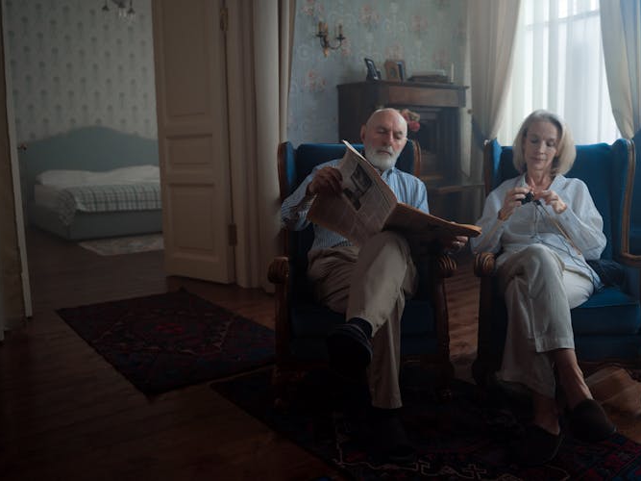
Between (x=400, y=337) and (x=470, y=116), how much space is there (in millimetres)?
3935

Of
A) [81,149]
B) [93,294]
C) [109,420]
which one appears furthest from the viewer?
[81,149]

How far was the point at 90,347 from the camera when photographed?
2805 millimetres

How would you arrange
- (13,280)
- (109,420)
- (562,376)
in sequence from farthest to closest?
(13,280), (109,420), (562,376)

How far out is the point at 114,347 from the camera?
277 centimetres

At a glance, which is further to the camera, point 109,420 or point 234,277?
point 234,277

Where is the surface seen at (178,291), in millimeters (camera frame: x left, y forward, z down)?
(947, 3881, 336)

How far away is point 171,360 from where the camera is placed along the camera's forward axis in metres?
2.59

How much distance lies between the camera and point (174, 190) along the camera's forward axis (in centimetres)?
427

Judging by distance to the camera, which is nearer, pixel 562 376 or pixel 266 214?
pixel 562 376

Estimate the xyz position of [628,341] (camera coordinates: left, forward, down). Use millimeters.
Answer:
(-1064, 1970, 346)

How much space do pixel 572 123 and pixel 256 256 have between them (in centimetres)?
267

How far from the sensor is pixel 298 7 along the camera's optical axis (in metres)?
4.31

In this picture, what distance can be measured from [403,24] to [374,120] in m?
3.13

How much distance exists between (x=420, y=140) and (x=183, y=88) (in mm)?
2126

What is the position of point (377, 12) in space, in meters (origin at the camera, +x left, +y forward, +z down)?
(-0.47, 4.79, -1.88)

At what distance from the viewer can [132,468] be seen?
1.71 m

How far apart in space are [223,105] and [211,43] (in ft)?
1.34

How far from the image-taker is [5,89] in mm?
2926

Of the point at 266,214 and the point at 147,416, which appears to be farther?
the point at 266,214

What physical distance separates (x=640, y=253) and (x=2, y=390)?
3390 millimetres

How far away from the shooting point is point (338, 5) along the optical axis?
14.8ft

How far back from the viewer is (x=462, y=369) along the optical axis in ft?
8.05
